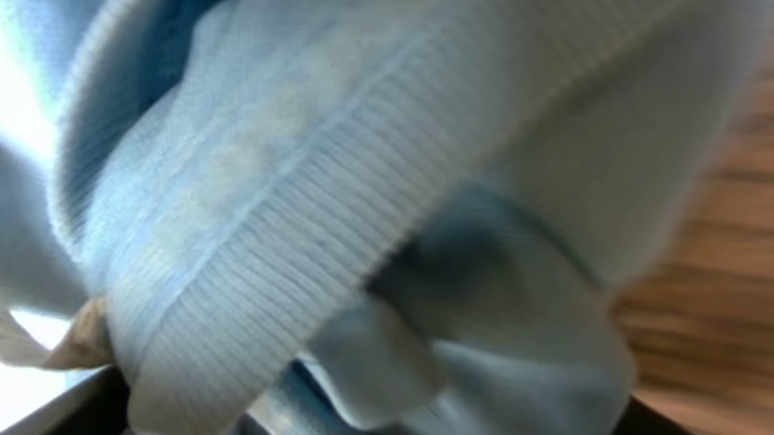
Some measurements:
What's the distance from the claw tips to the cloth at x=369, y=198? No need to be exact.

0.05m.

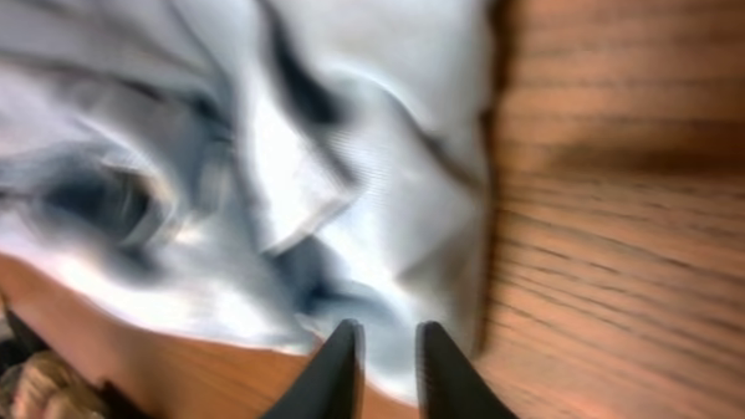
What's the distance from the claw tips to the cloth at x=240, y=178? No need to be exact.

0.07m.

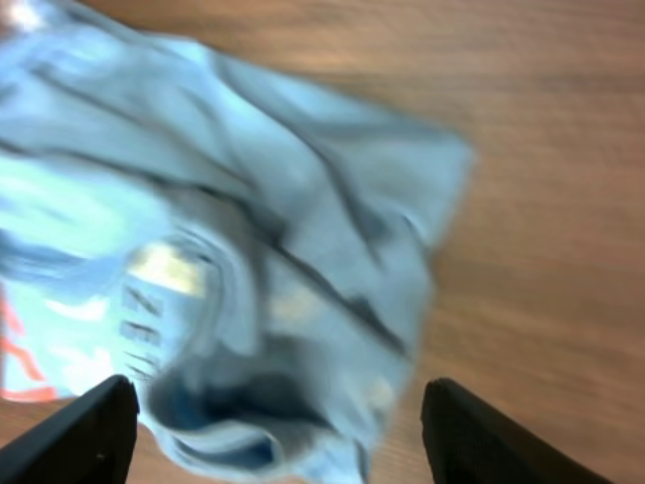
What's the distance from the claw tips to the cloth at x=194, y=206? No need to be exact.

0.09m.

